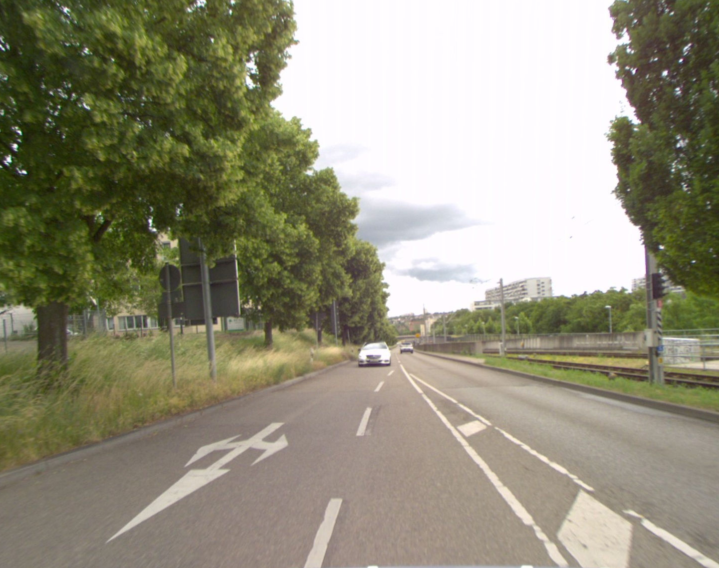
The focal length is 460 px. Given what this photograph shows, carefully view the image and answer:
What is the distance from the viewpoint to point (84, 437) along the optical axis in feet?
23.1

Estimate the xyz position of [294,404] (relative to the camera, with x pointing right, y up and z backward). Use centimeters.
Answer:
(-166, -314, -1158)

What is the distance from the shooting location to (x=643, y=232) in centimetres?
972

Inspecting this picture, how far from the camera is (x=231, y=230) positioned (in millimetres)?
9852

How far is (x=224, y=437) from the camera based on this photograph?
782 cm

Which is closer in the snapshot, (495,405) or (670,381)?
(495,405)

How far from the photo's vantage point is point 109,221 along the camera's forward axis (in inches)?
287

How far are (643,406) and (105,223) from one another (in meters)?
10.3

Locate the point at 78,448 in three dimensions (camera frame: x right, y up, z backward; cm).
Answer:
(-421, -249, -674)

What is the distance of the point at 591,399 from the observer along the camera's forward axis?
10473mm

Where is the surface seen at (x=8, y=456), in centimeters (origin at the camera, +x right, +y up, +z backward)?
(-441, -218, -566)

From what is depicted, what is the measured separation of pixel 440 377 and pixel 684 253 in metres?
10.6

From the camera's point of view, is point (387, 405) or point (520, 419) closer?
point (520, 419)

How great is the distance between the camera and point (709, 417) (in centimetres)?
715

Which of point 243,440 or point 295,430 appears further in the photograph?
point 295,430

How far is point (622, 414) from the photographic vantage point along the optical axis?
28.0ft

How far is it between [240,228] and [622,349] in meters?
32.2

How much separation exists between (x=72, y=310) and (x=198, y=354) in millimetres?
10262

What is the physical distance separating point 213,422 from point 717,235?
33.8ft

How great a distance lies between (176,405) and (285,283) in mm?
11569

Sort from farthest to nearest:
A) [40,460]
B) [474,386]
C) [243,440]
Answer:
[474,386]
[243,440]
[40,460]

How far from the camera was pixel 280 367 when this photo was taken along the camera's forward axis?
49.6 feet

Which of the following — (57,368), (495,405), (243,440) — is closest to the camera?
(243,440)
